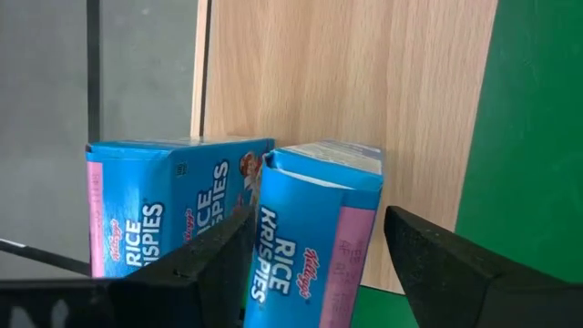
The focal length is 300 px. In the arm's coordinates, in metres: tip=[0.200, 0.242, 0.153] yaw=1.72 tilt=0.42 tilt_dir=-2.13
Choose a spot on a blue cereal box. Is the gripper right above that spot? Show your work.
Blue cereal box: pixel (322, 176)
Where the gripper would land: (321, 218)
Gap right in the image ≈ 0.005 m
Gap up in the image ≈ 0.018 m
Image right, in the arm's axes = (cos(yaw), sin(yaw)) = (cos(1.72), sin(1.72)) = (-0.149, 0.989)
Image up, in the arm's axes = (-sin(yaw), cos(yaw)) = (-0.989, -0.149)
Move = gap right × image right + gap up × image up = 0.005 × (-0.149, 0.989) + 0.018 × (-0.989, -0.149) = (-0.019, 0.002) m
Goal = tip + move = (0.200, 0.242) + (-0.019, 0.002) = (0.181, 0.244) m
Length of the move = √((-0.019)² + 0.002²) = 0.019 m
Lined up (within 0.02 m)? 0.019 < 0.02, so yes
